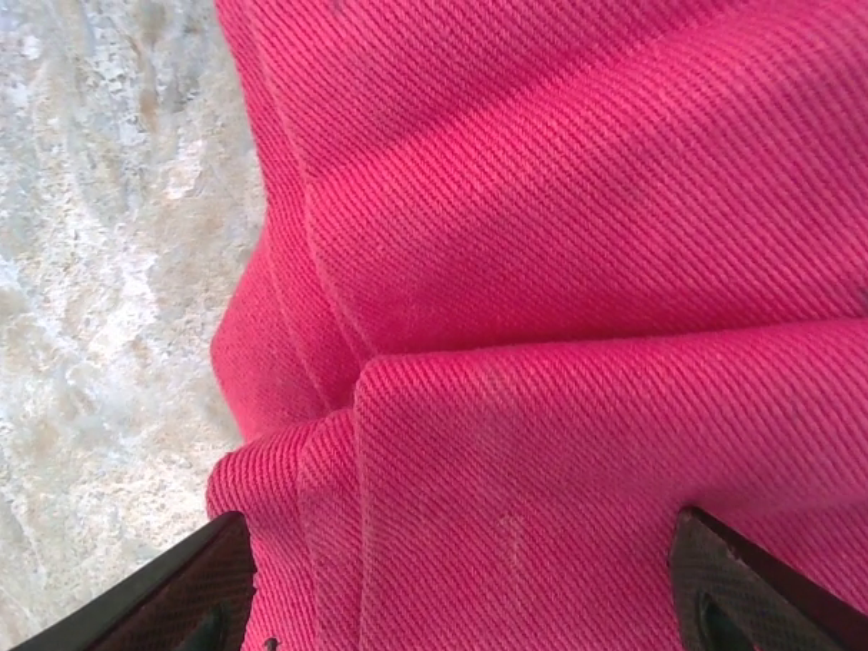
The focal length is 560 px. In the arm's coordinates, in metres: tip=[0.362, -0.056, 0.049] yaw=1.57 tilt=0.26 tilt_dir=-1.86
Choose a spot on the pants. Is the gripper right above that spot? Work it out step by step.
Pants: pixel (568, 285)
Going straight down, the gripper lands at: (467, 522)
Offset right in the picture ≈ 0.014 m
Offset up in the picture ≈ 0.040 m
Picture right, in the arm's axes = (cos(yaw), sin(yaw)) = (cos(1.57), sin(1.57)) = (0.001, 1.000)
Picture up, in the arm's axes = (-sin(yaw), cos(yaw)) = (-1.000, 0.001)
Move = offset right × picture right + offset up × picture up = 0.014 × (0.001, 1.000) + 0.040 × (-1.000, 0.001) = (-0.040, 0.014) m
Goal = tip + move = (0.362, -0.056) + (-0.040, 0.014) = (0.322, -0.042) m
Distance to move = √((-0.040)² + 0.014²) = 0.042 m
Lined up (within 0.02 m)? 0.042 ≥ 0.02, so no
